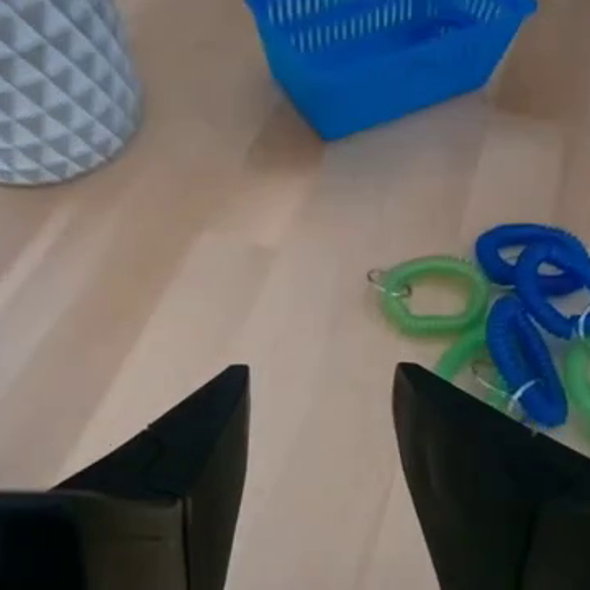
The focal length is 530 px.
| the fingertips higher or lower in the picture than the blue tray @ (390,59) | lower |
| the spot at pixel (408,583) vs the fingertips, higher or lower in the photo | lower |
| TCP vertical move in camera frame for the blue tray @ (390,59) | up |
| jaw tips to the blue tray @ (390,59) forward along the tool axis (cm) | 23.8 |
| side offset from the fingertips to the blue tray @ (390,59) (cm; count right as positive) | +5.7 |
